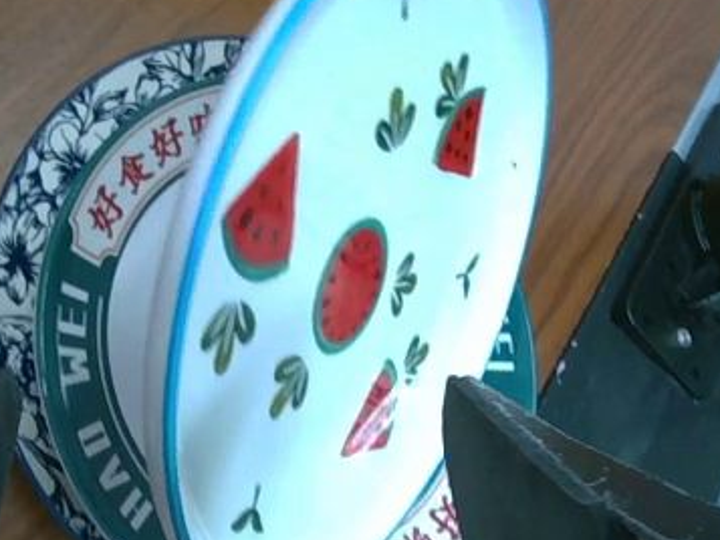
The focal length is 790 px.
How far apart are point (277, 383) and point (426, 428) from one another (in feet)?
0.32

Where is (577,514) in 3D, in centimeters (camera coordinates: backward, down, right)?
(-8.9, 2.7, 2.4)

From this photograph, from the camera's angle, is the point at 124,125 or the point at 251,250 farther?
the point at 124,125

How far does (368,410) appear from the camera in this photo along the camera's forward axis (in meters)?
0.26

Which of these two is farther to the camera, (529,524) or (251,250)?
(251,250)

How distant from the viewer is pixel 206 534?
0.627 ft

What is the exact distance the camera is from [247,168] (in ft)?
0.56

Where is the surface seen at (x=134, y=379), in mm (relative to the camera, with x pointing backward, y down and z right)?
(-250, 36, -74)

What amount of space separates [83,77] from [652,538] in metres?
0.26

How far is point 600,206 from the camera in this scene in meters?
0.43

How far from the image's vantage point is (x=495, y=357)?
32.3cm

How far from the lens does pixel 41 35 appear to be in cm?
28.0

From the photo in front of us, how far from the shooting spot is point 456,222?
0.27 m

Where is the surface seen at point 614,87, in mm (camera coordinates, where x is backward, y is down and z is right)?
(-470, -105, 145)

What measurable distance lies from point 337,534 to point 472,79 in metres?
0.15

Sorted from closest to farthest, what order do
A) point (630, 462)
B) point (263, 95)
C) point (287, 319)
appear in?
point (263, 95), point (287, 319), point (630, 462)

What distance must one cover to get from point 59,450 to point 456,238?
147 millimetres

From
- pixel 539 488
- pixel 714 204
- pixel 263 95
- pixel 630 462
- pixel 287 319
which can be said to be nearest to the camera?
pixel 539 488

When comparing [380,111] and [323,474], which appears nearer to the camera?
[380,111]

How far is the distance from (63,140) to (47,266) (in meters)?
0.05

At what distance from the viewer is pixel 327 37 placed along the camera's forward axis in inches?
7.23

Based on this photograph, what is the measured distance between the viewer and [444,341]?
29.2 cm

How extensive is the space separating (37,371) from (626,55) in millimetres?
399
